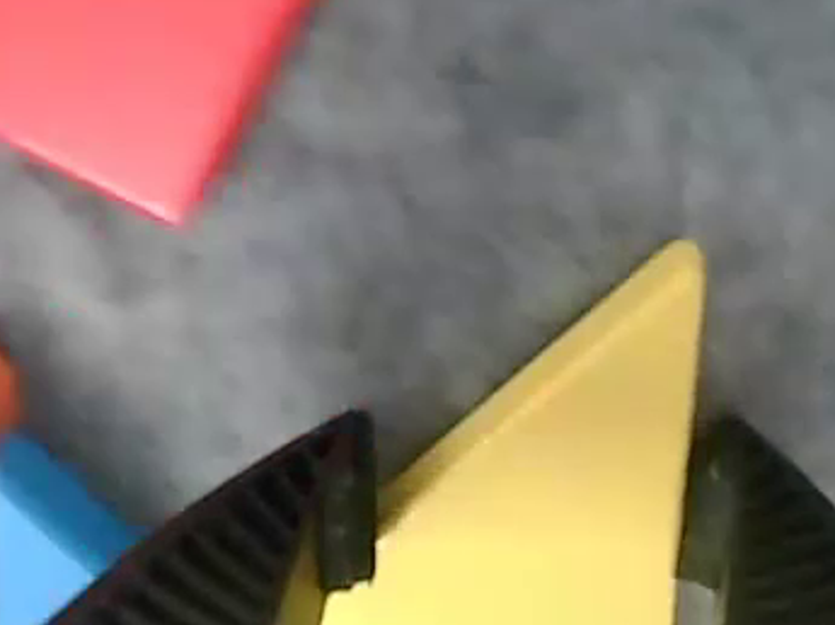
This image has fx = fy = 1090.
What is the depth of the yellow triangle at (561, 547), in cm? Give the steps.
Actual size ≈ 3.1 cm
Endpoints: (383, 531), (677, 558)
Size in the image = √((677 - 383)² + (558 - 531)²) = 295 px
Distance = focal length · actual size / size in the image = 1090 · 3.1 / 295 = 11.5 cm
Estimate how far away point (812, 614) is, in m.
0.092
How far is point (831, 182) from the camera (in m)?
0.107
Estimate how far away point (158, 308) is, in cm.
11.4
